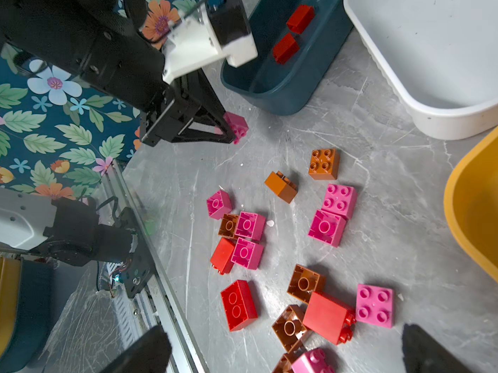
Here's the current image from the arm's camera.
Question: Which way should a virtual pan shift the view, left or right, so that the white container near <463, 55> drifts toward the centre?
Answer: right

Question: Suppose a camera move to centre the white container near <463, 55> is too small. Which side of centre will the white container near <463, 55> still be on, right or left?
Answer: right

Question: Suppose the robot picks up the pink brick near <374, 297>, then the red lego near <236, 296>. Which way does its hand move between the picks, left or right?
Answer: left

Question: To list the red lego near <236, 296> after the pink brick near <374, 297> when naming things across the image from one edge to the other, which edge, left or right, do you begin at?
Answer: right

